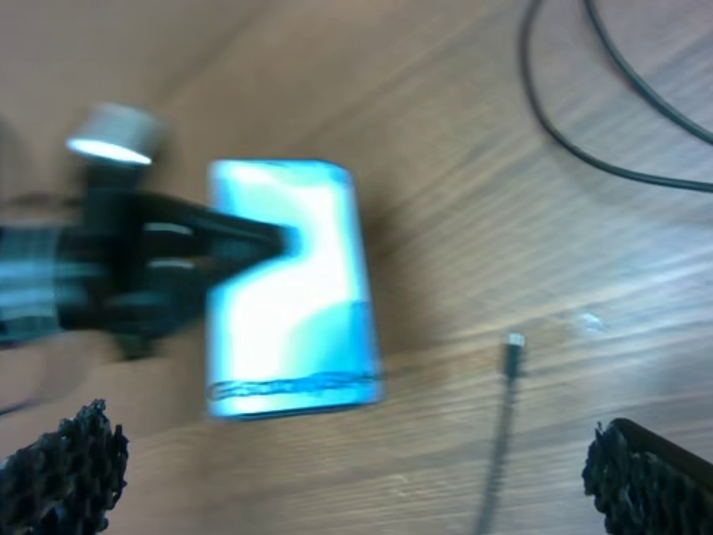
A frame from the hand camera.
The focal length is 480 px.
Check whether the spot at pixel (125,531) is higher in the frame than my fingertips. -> Nope
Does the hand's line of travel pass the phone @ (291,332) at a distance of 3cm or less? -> Nope
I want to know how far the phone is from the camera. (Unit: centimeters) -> Roughly 24.9cm
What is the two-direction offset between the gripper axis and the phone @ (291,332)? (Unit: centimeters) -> Left by 4.0cm, down by 6.3cm
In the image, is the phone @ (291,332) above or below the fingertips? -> Above
